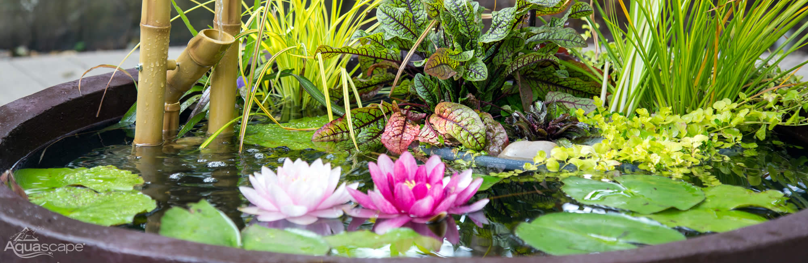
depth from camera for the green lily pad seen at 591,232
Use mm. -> ~505 mm
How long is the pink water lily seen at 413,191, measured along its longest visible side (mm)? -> ~107 mm
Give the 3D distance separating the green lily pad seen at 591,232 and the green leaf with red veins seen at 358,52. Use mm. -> ~377 mm
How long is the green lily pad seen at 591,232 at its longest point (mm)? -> ~134 mm
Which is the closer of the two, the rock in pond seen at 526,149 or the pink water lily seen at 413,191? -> The pink water lily
